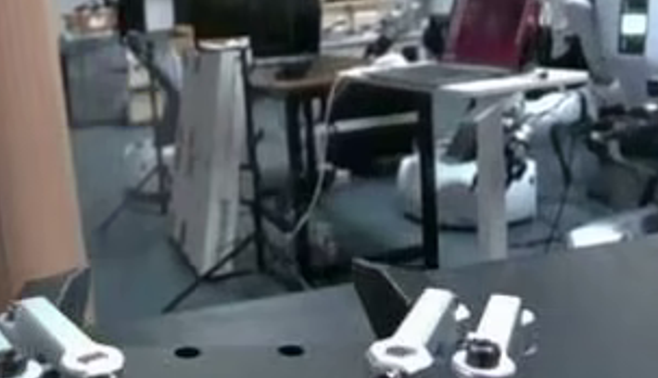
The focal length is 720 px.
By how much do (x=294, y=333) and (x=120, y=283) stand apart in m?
2.318

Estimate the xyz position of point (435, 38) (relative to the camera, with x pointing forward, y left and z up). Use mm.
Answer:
(3014, -426, 625)

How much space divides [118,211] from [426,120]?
1.748 metres

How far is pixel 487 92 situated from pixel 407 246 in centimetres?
140.8

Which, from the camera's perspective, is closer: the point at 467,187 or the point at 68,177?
the point at 68,177

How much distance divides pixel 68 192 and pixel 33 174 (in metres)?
0.173

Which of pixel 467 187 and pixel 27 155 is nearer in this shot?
pixel 27 155

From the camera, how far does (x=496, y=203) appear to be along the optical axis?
195.3 cm

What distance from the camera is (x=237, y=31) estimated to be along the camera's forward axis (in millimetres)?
2210

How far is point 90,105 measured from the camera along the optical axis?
5.760 m

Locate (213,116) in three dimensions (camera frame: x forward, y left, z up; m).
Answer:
(2.549, 0.419, 0.262)

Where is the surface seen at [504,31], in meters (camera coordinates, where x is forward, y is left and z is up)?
(1.897, -0.440, 0.406)

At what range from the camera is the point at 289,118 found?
2.331 meters

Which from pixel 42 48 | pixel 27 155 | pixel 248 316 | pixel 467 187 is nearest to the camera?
pixel 248 316

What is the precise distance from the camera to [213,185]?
259.1 cm

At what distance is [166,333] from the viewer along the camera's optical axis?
1.912 feet

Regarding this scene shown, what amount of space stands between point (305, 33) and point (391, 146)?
1.094 meters

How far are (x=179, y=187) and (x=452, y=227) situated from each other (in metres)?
1.154

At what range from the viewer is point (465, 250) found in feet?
9.607

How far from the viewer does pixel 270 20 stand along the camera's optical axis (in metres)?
2.186

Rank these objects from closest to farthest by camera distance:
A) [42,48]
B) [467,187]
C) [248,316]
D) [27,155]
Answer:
[248,316], [42,48], [27,155], [467,187]

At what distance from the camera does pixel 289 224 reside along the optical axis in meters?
2.523
